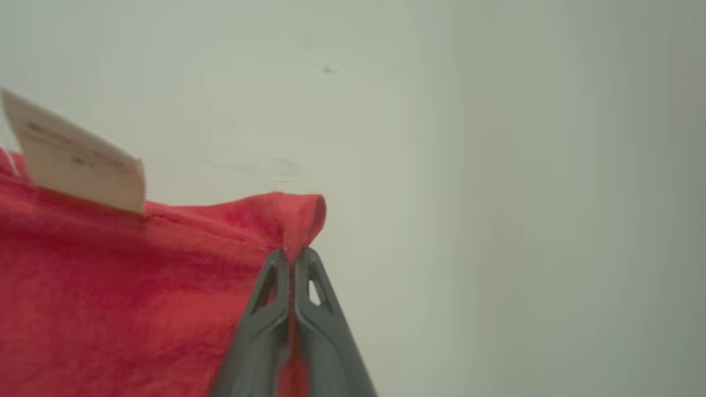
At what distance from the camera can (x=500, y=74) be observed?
0.35m

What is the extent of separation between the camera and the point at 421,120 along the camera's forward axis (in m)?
0.34

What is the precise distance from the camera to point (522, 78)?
0.35 meters

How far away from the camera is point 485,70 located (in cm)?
35.5

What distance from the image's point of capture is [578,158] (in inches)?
13.04

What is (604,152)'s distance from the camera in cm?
33.3

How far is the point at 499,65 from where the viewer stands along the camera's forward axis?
35.6cm

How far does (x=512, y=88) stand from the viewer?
350mm
